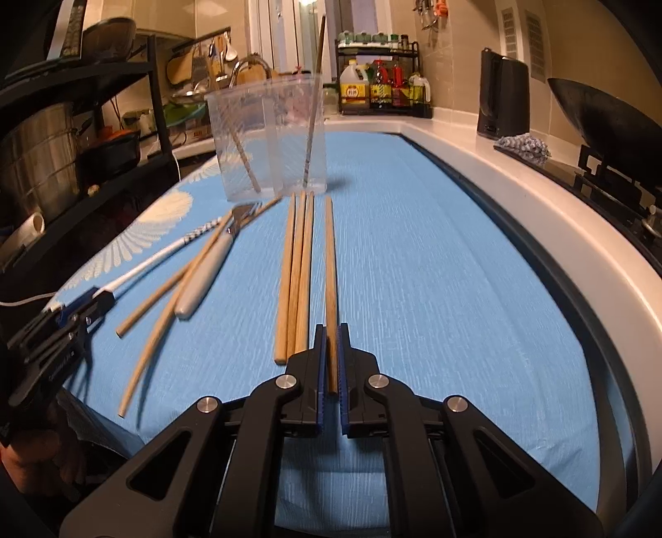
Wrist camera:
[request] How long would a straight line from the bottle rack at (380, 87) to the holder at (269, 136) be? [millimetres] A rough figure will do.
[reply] 956
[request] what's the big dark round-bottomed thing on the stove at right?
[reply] It's a black wok.
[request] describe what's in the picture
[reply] A wrist-view shot of a kitchen where a black two-jaw gripper reaches over a blue-covered surface with wooden chopsticks, a fork and a clear plastic container, with shelves, bottles and a stove around it.
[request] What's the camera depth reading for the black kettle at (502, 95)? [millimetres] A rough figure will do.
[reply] 384
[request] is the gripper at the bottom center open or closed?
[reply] Nearly closed, around a stick
